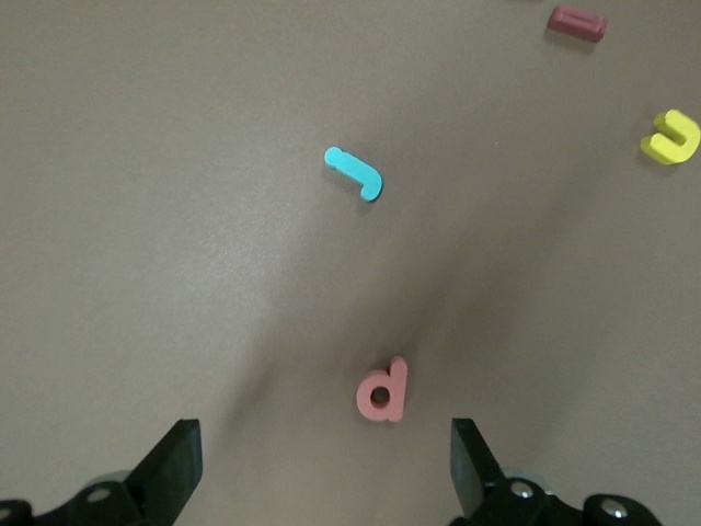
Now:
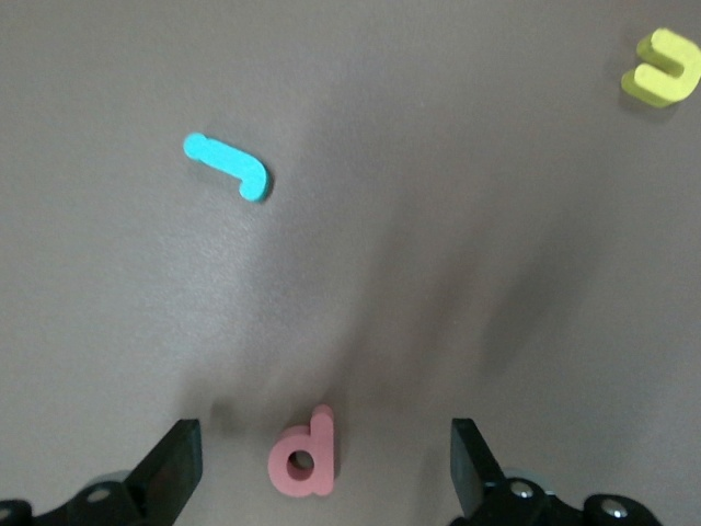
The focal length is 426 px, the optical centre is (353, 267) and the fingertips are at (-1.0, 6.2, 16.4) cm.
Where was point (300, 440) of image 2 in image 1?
[382, 379]
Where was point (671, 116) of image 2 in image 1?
[674, 172]
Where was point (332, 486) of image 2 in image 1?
[402, 415]
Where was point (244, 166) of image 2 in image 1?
[367, 174]
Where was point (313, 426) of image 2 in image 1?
[393, 370]
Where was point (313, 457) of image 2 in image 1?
[390, 392]
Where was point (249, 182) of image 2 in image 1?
[369, 186]
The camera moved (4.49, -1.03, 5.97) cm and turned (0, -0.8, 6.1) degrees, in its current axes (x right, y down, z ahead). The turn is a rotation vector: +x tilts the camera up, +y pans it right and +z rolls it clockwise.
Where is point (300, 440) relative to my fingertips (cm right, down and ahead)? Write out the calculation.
Same point in image 1: (382, 379)
Lens distortion: small
Without the rotation = (382, 379) rotated by (0, 0.8, -6.1) degrees = (400, 375)
Disparity in x = 400 − 300 = 100 px
Pixels from centre = 400 − 353 = 47 px
Depth = (focal length × move right − pixels from centre × move ahead) / disparity = (426 × 4.49 − 47 × 5.97) / 100 = (1912.74 − 280.59) / 100 = 1632.15 / 100 = 16.3 cm
Right of the camera = (x − centre x) × depth / focal length = (300 − 353) × 16.3 / 426 = -2.0 cm
Down from the camera = (y − centre y) × depth / focal length = (440 − 267) × 16.3 / 426 = 6.6 cm
Offset = (right, down, depth) − fingertips = (-2.0, 6.6, 16.3) − (-1.0, 6.2, 16.4) = (-1.0, 0.4, -0.1) cm
Is that point where the fingertips would close? yes
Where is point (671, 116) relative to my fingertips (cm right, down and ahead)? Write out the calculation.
Same point in image 1: (674, 172)
Lens distortion: small
Without the rotation = (674, 172) rotated by (0, 0.8, -6.1) degrees = (671, 137)
Disparity in y = 137 − 116 = 21 px
Pixels from centre = 137 − 267 = -130 px
Depth = (focal length × move down − pixels from centre × move ahead) / disparity = (426 × (-1.03) − (-130) × 5.97) / 21 = (-438.78 − (-776.1)) / 21 = 337.32 / 21 = 16.1 cm
Right of the camera ≈ 12.2 cm
Down from the camera ≈ -5.7 cm
Offset = (right, down, depth) − fingertips = (12.2, -5.7, 16.1) − (-1.0, 6.2, 16.4) = (13.2, -11.9, -0.3) cm
Is that point where the fingertips would close? no
